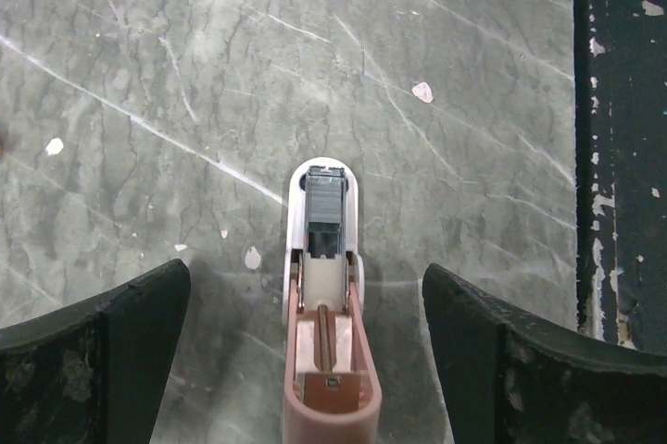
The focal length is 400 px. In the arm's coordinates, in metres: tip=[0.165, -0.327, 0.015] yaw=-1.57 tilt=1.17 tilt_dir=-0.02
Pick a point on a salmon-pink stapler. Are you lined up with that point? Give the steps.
Salmon-pink stapler: at (332, 384)
Where the gripper would land, going straight down: (305, 271)
Offset right in the picture ≈ 0.006 m
Offset up in the picture ≈ -0.034 m
Picture right, in the arm's axes = (cos(yaw), sin(yaw)) = (cos(-1.57), sin(-1.57)) = (0.001, -1.000)
Picture up, in the arm's axes = (-sin(yaw), cos(yaw)) = (1.000, 0.001)
Move = offset right × picture right + offset up × picture up = 0.006 × (0.001, -1.000) + (-0.034) × (1.000, 0.001) = (-0.034, -0.006) m
New position = tip + move = (0.165, -0.327) + (-0.034, -0.006) = (0.131, -0.333) m
Distance to move = √((-0.034)² + (-0.006)²) = 0.035 m
Lined up (within 0.02 m)? 0.035 ≥ 0.02, so no
